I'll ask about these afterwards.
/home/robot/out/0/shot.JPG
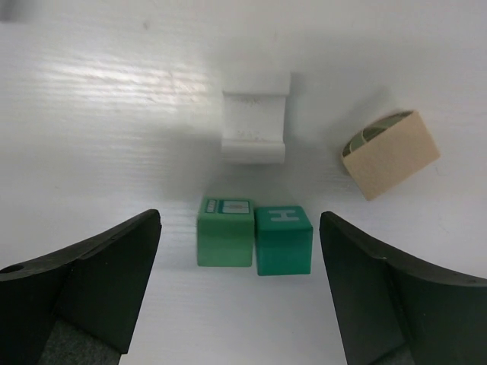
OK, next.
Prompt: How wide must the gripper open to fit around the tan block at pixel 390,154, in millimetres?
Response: Maybe 44 mm.

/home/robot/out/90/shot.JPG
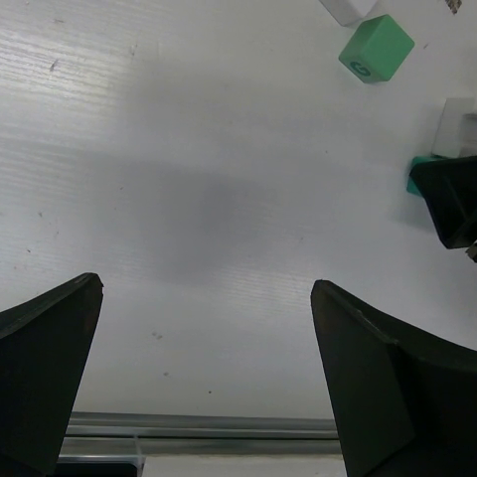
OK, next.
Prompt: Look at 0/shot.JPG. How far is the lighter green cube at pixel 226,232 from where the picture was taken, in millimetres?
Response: That's 152 mm.

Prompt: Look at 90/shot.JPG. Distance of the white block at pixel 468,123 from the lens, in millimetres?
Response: About 312 mm.

